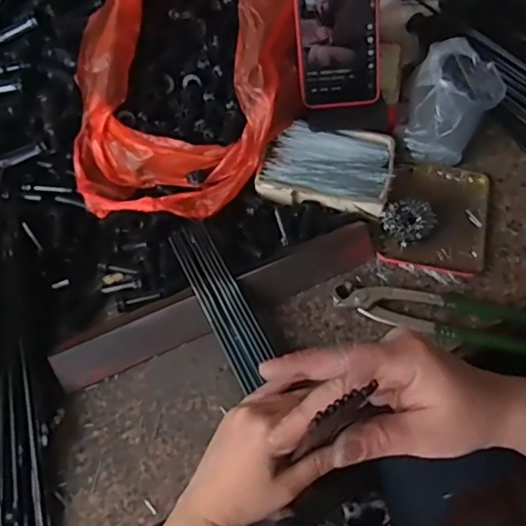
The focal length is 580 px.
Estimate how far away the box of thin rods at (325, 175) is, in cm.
56.9
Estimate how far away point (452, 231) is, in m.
0.557
